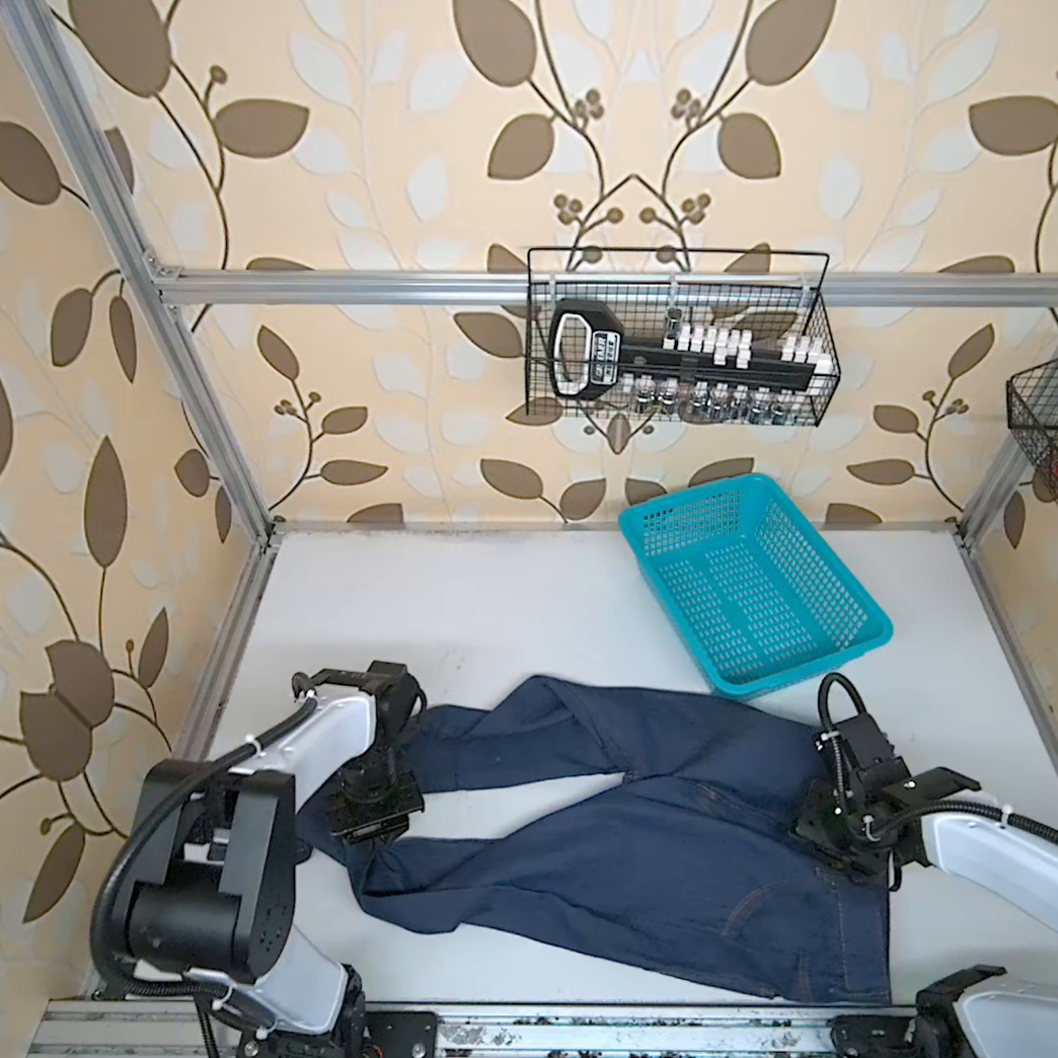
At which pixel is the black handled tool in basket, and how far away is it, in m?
(586, 338), 0.842 m
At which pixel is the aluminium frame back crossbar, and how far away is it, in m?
(172, 291), 0.931 m
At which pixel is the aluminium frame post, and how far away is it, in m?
(35, 27), 0.724 m
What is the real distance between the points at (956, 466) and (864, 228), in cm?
44.1
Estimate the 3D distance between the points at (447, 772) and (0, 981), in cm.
48.7
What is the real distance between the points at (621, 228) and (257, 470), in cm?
67.5
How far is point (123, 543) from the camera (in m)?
0.91
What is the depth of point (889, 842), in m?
0.64
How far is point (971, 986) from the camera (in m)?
0.66
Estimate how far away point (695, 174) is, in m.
0.85
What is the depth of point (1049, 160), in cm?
83.8
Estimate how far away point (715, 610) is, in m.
1.12
